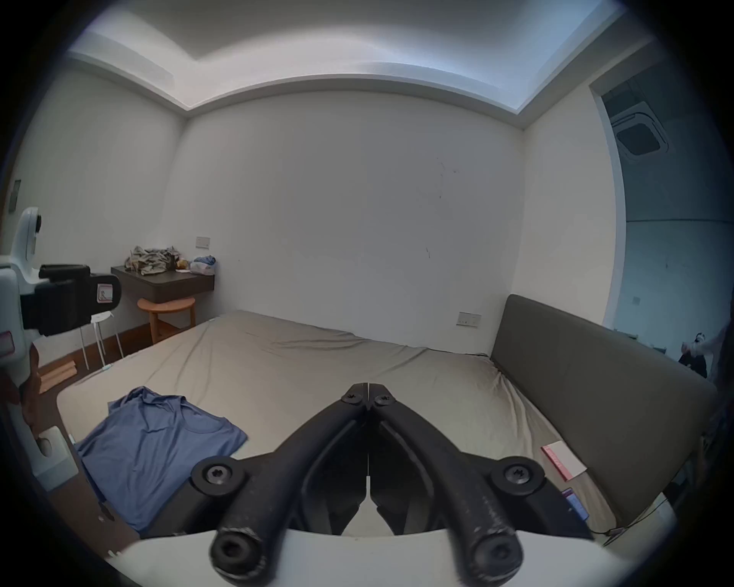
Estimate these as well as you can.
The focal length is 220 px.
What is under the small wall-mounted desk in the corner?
A wooden stool is under the desk.
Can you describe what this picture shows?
A fisheye view from behind a black gripper shows a bedroom with a beige-covered bed, a blue shirt lying on it, a grey headboard on the right and a small cluttered desk in the far left corner.
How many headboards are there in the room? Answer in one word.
One
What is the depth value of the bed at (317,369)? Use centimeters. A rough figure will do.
99 centimeters
